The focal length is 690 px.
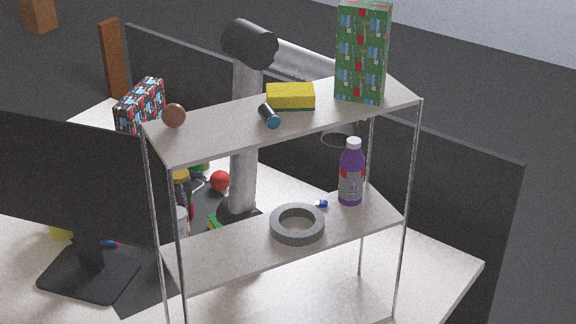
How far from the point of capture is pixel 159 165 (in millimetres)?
1451

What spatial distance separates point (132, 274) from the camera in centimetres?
172.7

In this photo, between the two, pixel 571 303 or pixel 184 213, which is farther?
pixel 571 303

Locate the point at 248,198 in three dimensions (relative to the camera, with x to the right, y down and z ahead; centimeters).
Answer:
(-9.3, 8.7, 162.9)

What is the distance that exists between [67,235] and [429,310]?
37.57 inches

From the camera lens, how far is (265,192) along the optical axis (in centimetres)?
202.3

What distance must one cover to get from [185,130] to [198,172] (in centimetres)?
88.6

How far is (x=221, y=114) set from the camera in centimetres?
124.2

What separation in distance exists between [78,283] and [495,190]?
108.5 cm

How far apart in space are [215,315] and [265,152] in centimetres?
77.1

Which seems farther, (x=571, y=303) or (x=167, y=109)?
(x=571, y=303)

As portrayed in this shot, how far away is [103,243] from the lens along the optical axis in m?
1.819

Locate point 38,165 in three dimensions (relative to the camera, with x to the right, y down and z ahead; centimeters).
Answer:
(-56.4, 0.8, 157.0)

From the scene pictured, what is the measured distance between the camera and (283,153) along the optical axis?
2236 mm

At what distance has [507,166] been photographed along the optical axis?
175.2cm

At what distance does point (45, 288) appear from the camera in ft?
5.537

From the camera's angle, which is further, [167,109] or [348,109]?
[348,109]

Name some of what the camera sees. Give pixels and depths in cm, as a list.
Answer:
- monitor (83,198): 158.4 cm
- ball (173,115): 117.6 cm
- bottle (351,173): 144.1 cm
- sponge (291,96): 123.5 cm
